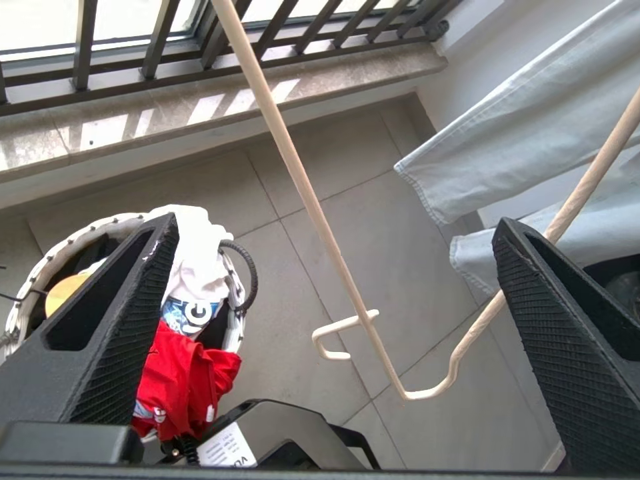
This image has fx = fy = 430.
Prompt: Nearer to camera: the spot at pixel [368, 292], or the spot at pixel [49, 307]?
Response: the spot at pixel [49, 307]

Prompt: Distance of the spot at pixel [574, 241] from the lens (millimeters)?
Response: approx. 856 millimetres

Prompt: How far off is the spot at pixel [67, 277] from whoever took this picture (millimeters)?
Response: approx. 714 millimetres

